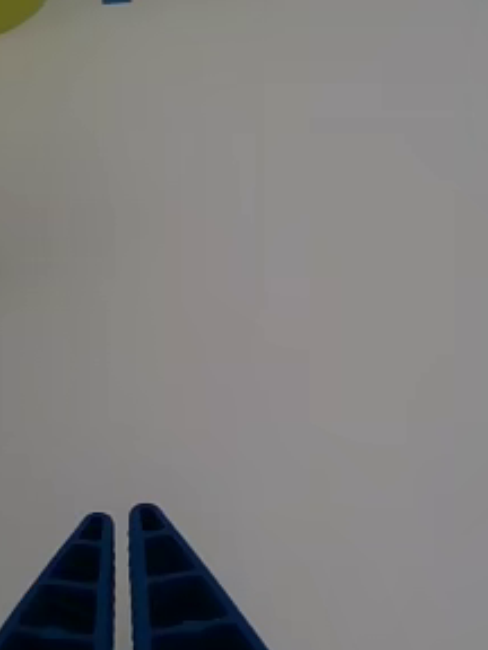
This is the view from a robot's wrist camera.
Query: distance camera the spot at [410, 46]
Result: The camera is 0.512 m from the spot at [410, 46].
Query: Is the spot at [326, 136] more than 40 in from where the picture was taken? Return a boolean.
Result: false
